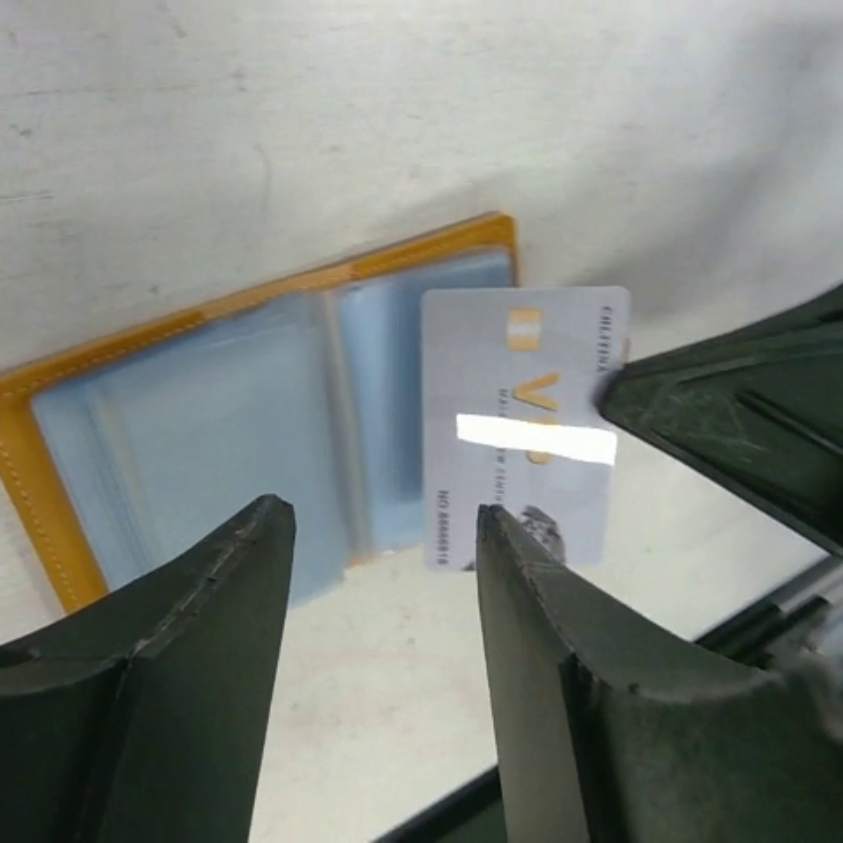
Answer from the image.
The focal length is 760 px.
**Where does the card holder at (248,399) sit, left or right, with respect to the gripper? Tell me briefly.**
Pretty sure it's left.

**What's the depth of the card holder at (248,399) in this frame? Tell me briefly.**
The camera is 0.211 m from the card holder at (248,399).

